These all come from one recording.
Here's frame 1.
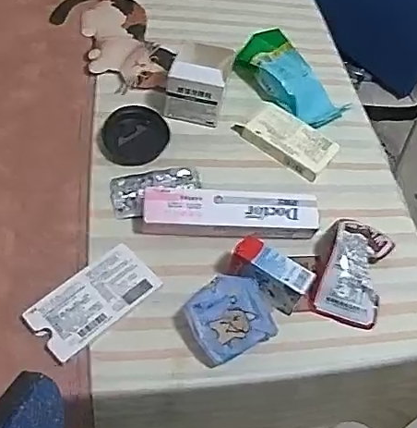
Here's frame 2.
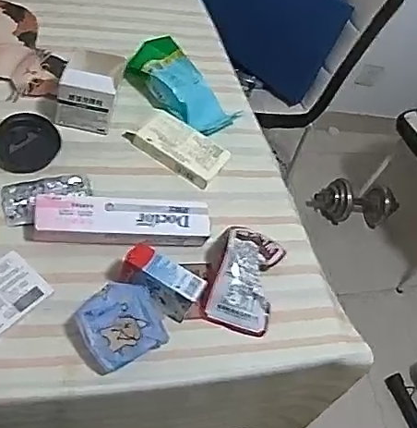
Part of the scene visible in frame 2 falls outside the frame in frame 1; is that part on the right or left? right
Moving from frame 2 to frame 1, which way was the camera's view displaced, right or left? left
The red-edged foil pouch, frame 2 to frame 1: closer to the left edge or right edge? right edge
